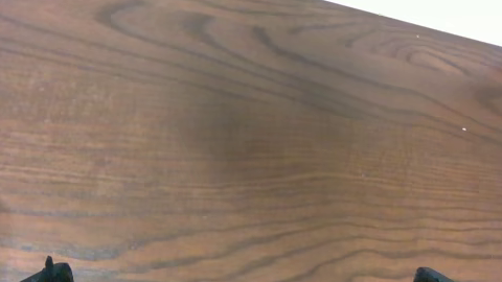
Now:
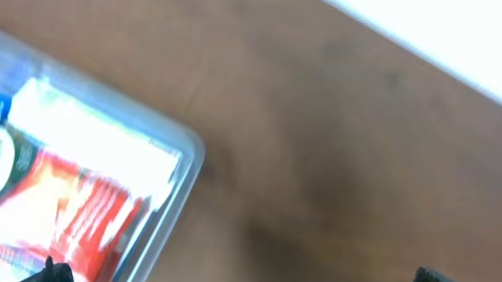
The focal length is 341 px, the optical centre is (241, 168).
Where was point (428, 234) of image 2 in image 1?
[263, 212]
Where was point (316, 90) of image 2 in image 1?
[92, 89]
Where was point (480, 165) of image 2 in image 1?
[317, 107]
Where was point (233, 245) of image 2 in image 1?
out of view
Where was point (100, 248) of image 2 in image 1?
out of view
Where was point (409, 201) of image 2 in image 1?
[235, 182]
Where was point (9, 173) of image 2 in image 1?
out of view
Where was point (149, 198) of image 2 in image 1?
out of view
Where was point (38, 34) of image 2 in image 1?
out of view
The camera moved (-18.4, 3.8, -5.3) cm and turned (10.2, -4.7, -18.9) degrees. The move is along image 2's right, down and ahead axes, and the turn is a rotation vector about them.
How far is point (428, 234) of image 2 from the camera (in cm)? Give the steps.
Same point in image 1: (263, 212)
Lens distortion: small
Without the rotation = (263, 212) rotated by (-10.2, 4.7, 18.9) degrees = (266, 285)
Shift in x = 266 - 428 = -162 px
Pixels from centre = 266 - 241 = 25 px
Depth = (focal length * move right - pixels from centre * move ahead) / shift = (341 * (-18.4) - 25 * (-5.3)) / (-162) = (-6274.4 - (-132.5)) / (-162) = -6141.9 / (-162) = 37.9 cm
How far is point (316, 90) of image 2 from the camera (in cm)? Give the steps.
Same point in image 1: (92, 89)
Lens distortion: small
Without the rotation = (92, 89) rotated by (-10.2, 4.7, 18.9) degrees = (150, 115)
Shift in x = 150 - 316 = -166 px
Pixels from centre = 150 - 241 = -91 px
Depth = (focal length * move right - pixels from centre * move ahead) / shift = (341 * (-18.4) - (-91) * (-5.3)) / (-166) = (-6274.4 - 482.3) / (-166) = -6756.7 / (-166) = 40.7 cm
